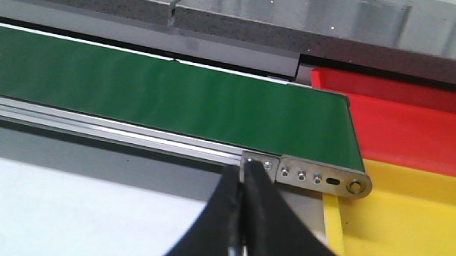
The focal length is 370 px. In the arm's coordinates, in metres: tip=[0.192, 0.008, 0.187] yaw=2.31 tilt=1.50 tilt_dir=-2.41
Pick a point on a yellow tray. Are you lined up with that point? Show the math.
Yellow tray: at (413, 220)
Spot straight below the gripper: below the image
Gap right in the image ≈ 0.195 m
Gap up in the image ≈ 0.196 m
Image right, in the arm's axes = (cos(yaw), sin(yaw)) = (cos(2.31), sin(2.31)) = (-0.674, 0.739)
Image up, in the arm's axes = (-sin(yaw), cos(yaw)) = (-0.739, -0.674)
Move = gap right × image right + gap up × image up = 0.195 × (-0.674, 0.739) + 0.196 × (-0.739, -0.674) = (-0.276, 0.012) m
New position = tip + move = (0.192, 0.008) + (-0.276, 0.012) = (-0.084, 0.020) m
Length of the move = √((-0.276)² + 0.012²) = 0.276 m
Lined up (within 0.02 m)? 0.276 ≥ 0.02, so no
